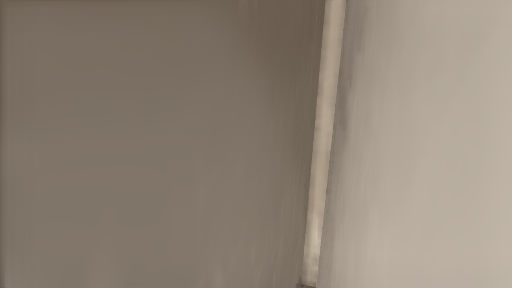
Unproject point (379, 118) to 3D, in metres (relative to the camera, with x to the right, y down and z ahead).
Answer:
(0.114, -0.023, 0.263)

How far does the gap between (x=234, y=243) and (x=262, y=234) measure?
0.146m

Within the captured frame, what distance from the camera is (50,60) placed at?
3.00 inches

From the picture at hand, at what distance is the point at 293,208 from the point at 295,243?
12.77 inches

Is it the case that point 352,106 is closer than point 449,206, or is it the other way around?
point 449,206

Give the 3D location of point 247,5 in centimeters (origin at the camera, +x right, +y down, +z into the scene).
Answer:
(-0.7, -11.6, 23.8)

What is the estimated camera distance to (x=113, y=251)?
107 mm

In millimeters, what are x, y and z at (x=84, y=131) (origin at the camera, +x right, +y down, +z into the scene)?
(-54, -4, 89)

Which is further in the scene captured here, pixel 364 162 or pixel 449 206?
pixel 364 162

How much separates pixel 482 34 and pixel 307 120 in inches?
41.37

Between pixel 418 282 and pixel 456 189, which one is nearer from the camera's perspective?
pixel 456 189

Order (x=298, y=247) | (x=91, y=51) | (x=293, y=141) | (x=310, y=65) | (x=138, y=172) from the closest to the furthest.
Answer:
1. (x=91, y=51)
2. (x=138, y=172)
3. (x=293, y=141)
4. (x=310, y=65)
5. (x=298, y=247)

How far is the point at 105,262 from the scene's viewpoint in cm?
10.4

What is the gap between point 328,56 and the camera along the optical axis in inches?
70.55

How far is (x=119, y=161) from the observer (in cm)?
10.6

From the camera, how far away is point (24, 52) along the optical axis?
70mm

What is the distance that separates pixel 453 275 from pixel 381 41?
0.835 ft

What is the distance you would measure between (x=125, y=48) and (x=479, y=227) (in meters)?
0.130

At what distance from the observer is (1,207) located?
68 mm

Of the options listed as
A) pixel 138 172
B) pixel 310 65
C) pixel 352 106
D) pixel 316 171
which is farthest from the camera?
pixel 316 171

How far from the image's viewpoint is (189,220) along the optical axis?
0.169m

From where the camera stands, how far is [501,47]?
0.083 m

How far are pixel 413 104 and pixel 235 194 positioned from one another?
0.521ft
